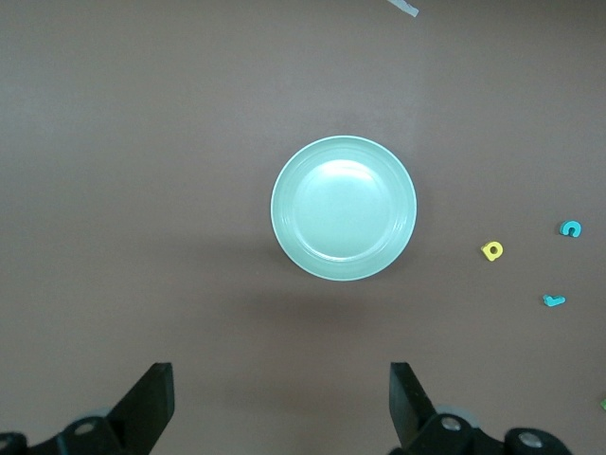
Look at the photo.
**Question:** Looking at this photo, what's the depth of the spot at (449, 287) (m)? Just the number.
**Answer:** 0.533

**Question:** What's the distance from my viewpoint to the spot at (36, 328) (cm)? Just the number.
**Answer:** 56.5

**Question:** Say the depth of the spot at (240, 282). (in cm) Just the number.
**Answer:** 54.3

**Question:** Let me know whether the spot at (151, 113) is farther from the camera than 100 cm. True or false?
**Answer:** false

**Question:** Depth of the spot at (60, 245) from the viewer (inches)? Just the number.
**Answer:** 21.5

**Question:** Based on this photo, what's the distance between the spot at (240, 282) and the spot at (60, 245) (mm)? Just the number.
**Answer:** 278

